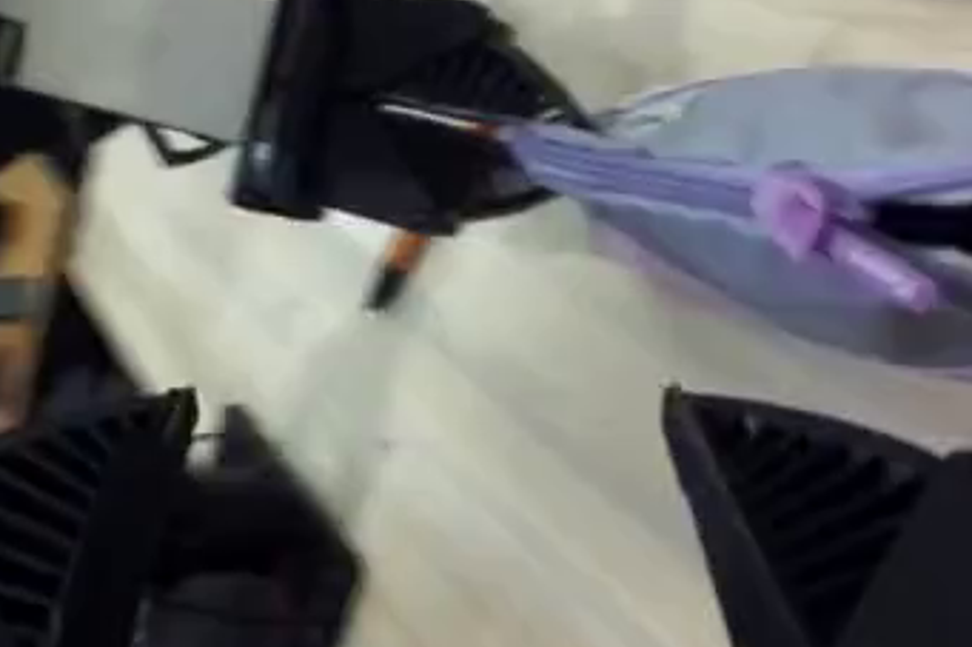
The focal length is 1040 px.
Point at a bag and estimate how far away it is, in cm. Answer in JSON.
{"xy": [956, 220], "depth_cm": 25.4}
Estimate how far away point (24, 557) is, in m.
0.135
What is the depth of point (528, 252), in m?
0.499
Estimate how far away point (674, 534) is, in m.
0.414
